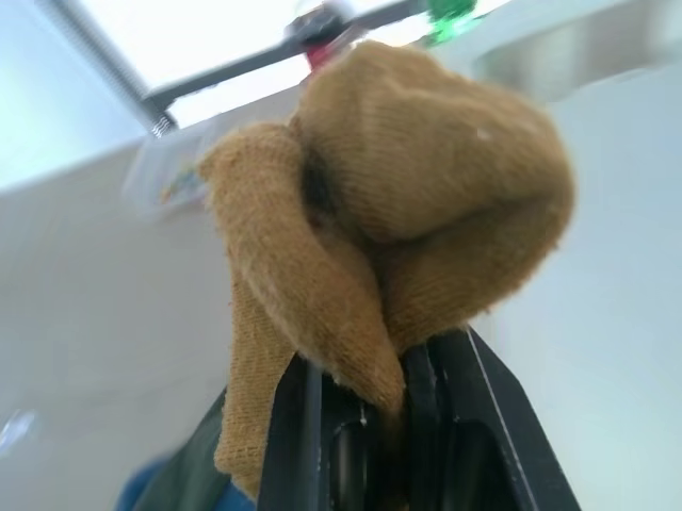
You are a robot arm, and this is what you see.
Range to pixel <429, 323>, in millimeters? Estimated at 64 millimeters.
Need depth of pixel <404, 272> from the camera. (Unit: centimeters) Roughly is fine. The camera is 7 centimeters from pixel <404, 272>.
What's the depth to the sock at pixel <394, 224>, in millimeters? Estimated at 63 millimeters.
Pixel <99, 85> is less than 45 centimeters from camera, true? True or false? false
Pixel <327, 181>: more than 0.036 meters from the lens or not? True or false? true
